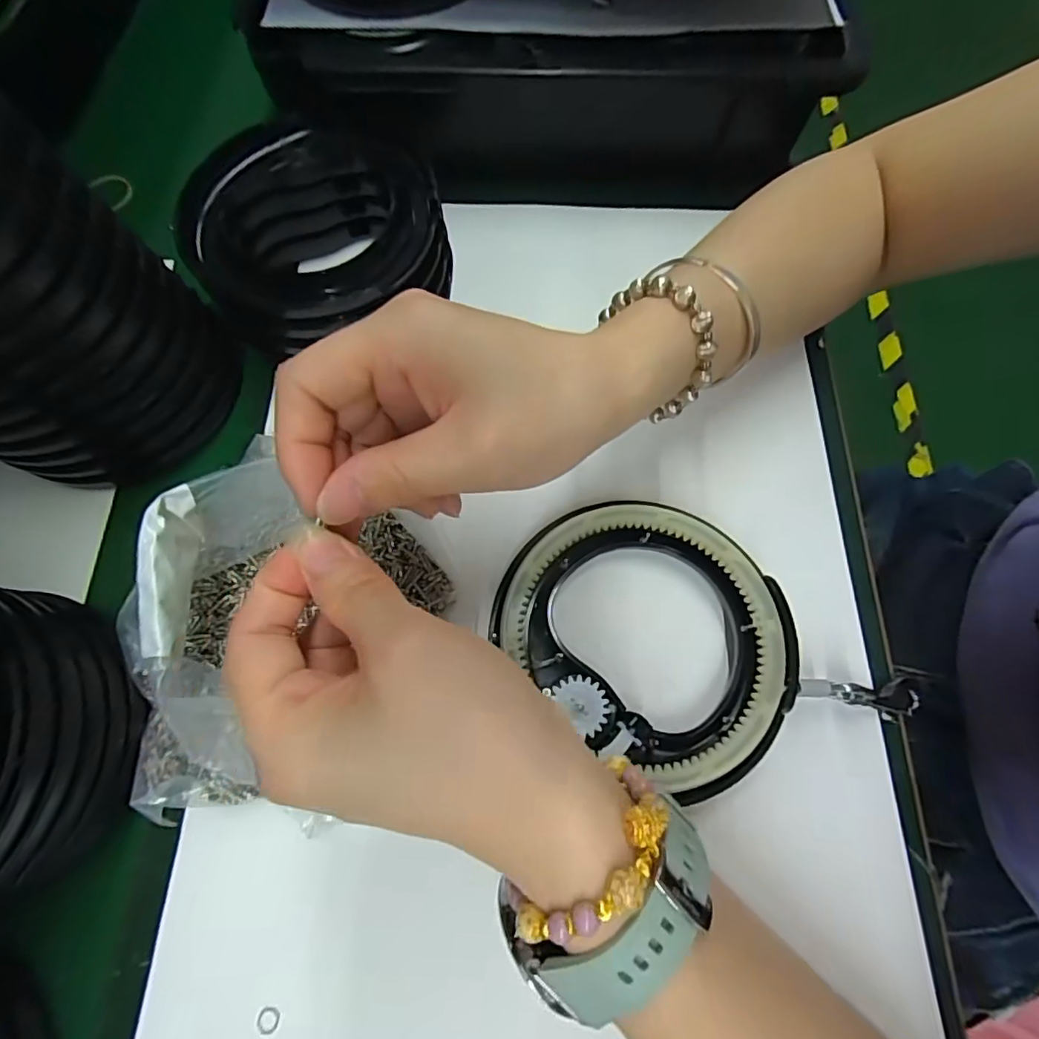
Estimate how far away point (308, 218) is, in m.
0.274
